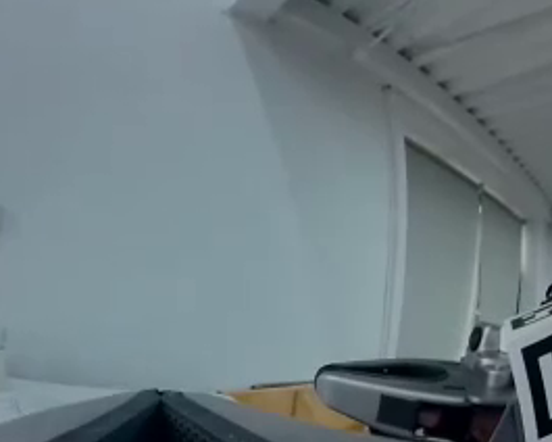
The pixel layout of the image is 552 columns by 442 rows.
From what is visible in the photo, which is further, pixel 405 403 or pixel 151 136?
pixel 151 136

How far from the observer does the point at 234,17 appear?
1.404 meters

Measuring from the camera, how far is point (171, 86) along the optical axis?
114.8 cm

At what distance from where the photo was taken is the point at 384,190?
1.902 metres

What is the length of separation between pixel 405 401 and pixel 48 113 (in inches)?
45.78

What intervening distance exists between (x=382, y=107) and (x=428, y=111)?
52.9 cm

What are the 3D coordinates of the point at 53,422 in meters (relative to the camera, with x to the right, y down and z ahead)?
(-0.059, 0.059, 0.063)

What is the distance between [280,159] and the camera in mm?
1424

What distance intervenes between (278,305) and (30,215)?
1020 mm

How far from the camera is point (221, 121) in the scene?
1.264 metres

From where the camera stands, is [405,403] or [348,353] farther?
[348,353]

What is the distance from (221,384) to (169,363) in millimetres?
244

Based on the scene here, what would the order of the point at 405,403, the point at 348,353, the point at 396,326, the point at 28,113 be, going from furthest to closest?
the point at 396,326 > the point at 348,353 > the point at 28,113 > the point at 405,403

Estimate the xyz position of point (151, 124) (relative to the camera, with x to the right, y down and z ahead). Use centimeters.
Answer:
(-43.6, -36.8, 107.3)

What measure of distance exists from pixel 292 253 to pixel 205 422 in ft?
4.352

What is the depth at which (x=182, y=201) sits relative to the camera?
3.648 feet

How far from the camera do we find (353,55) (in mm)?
1809

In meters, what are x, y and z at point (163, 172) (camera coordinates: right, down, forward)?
(-0.393, -0.183, 1.081)

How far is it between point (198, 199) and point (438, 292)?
2.227 metres

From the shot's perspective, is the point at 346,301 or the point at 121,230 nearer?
the point at 121,230

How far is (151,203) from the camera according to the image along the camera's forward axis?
3.400 ft

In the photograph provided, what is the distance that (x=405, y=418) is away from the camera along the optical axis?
0.187m

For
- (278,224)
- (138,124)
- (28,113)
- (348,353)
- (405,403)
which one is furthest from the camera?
(348,353)
